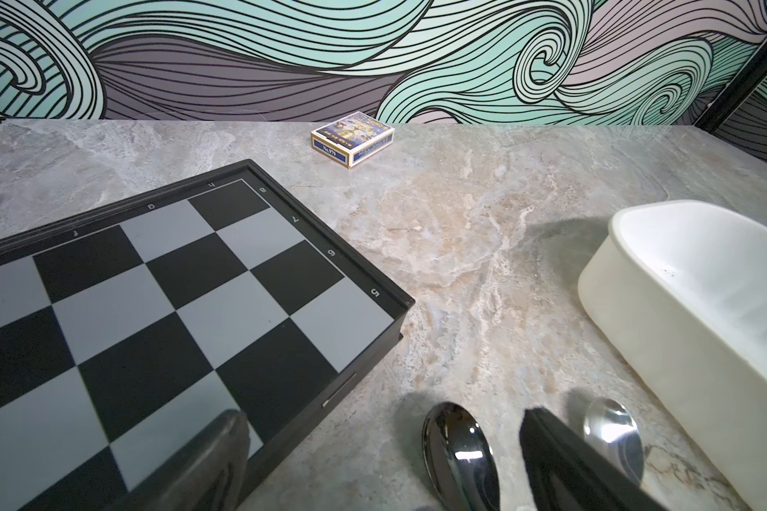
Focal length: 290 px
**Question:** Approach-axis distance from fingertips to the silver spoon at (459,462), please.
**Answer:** I'd say 16 millimeters.

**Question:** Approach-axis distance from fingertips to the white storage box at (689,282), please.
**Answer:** I'd say 171 millimeters.

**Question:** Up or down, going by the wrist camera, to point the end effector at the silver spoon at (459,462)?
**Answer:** Down, toward the silver spoon at (459,462).

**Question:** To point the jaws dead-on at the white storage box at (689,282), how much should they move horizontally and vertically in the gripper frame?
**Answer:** It's 291 millimeters right and 53 millimeters down.

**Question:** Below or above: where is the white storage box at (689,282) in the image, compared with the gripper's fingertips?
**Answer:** In the image, the white storage box at (689,282) is above the gripper's fingertips.

